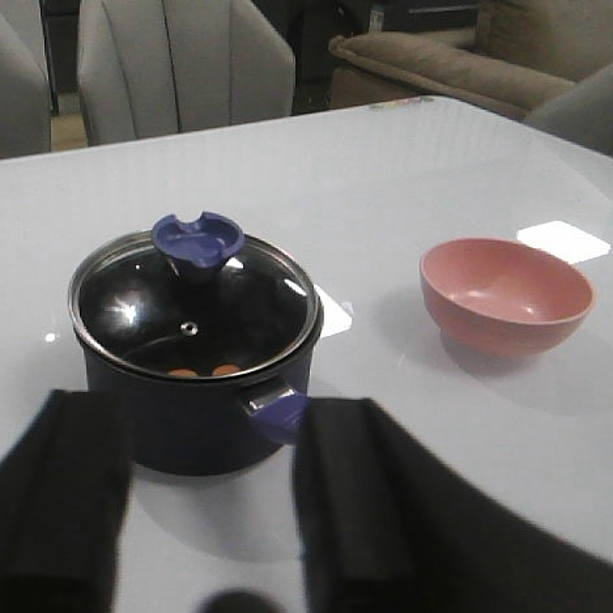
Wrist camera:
(1) If the robot picked up the pink bowl at <503, 297>, which horizontal direction would it need to carry it to reach the pot at <196, 316>?
Solution: left
(2) Suppose the fingers open to 20 centimetres. Is the pink bowl at <503, 297> too wide to slip between them? (yes/no)
Solution: no
